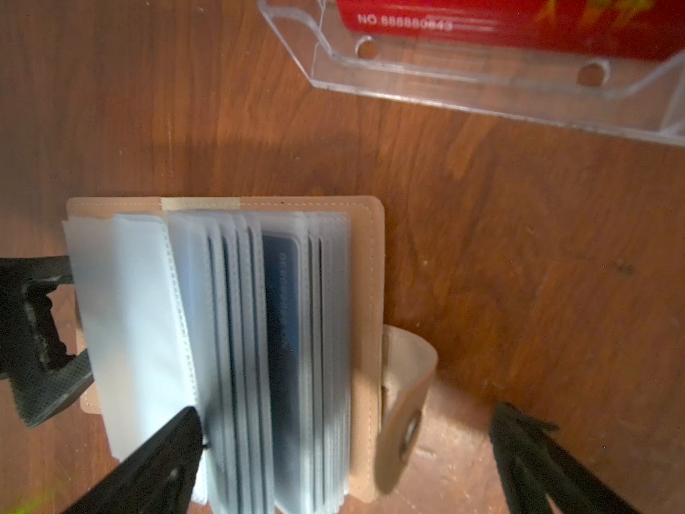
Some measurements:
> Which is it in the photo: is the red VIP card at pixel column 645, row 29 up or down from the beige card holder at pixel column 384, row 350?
up
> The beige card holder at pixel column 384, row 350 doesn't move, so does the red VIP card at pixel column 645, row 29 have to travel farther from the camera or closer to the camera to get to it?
farther
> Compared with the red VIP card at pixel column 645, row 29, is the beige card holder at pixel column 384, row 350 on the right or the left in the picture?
left
